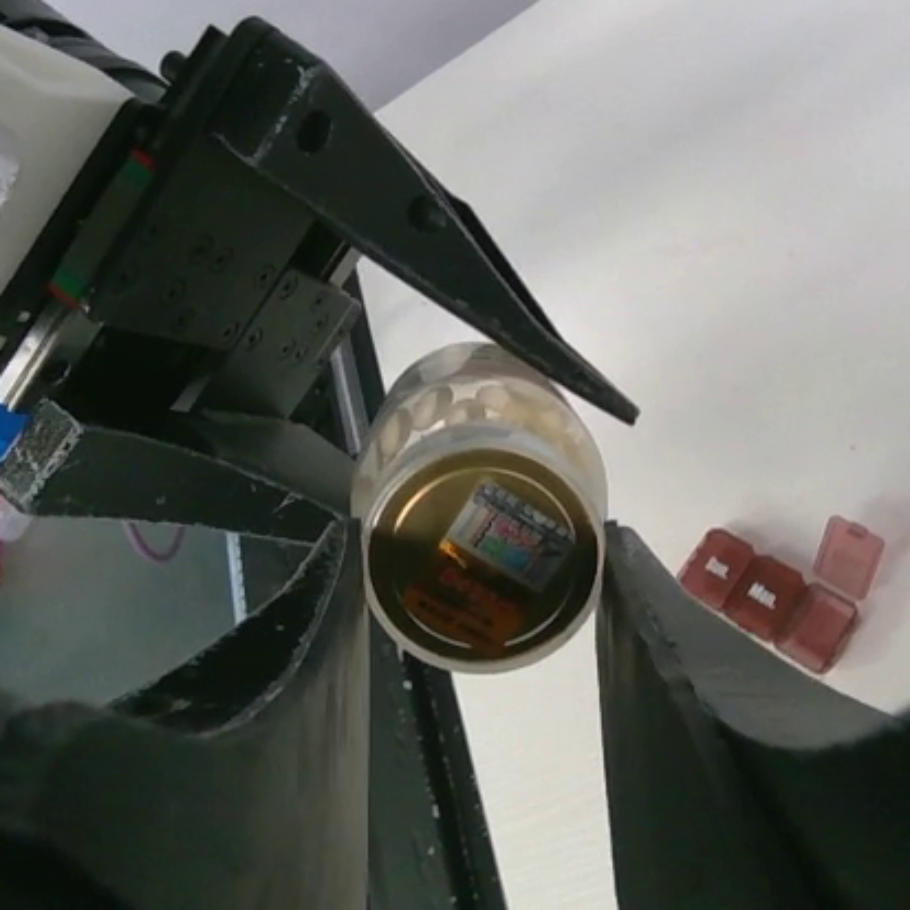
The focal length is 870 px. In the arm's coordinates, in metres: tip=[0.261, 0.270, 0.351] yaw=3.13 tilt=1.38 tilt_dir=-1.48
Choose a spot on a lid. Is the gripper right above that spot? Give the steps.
Lid: pixel (483, 554)
Going straight down, the gripper lands at: (494, 541)
Gap right in the picture ≈ 0.004 m
Gap up in the picture ≈ -0.007 m
Picture right, in the arm's axes = (cos(yaw), sin(yaw)) = (cos(3.13), sin(3.13)) = (-1.000, 0.012)
Picture up, in the arm's axes = (-sin(yaw), cos(yaw)) = (-0.012, -1.000)
Move = gap right × picture right + gap up × picture up = 0.004 × (-1.000, 0.012) + (-0.007) × (-0.012, -1.000) = (-0.004, 0.007) m
New position = tip + move = (0.261, 0.270) + (-0.004, 0.007) = (0.257, 0.277) m
Distance to move = √((-0.004)² + 0.007²) = 0.008 m
Lined up (within 0.02 m)? 0.008 < 0.02, so yes
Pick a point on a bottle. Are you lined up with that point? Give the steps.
Bottle: pixel (479, 481)
Going straight down, the gripper lands at: (494, 541)
Gap right in the picture ≈ 0.006 m
Gap up in the picture ≈ 0.003 m
Picture right, in the arm's axes = (cos(yaw), sin(yaw)) = (cos(3.13), sin(3.13)) = (-1.000, 0.012)
Picture up, in the arm's axes = (-sin(yaw), cos(yaw)) = (-0.012, -1.000)
Move = gap right × picture right + gap up × picture up = 0.006 × (-1.000, 0.012) + 0.003 × (-0.012, -1.000) = (-0.006, -0.003) m
New position = tip + move = (0.261, 0.270) + (-0.006, -0.003) = (0.255, 0.267) m
Distance to move = √((-0.006)² + (-0.003)²) = 0.007 m
Lined up (within 0.02 m)? 0.007 < 0.02, so yes
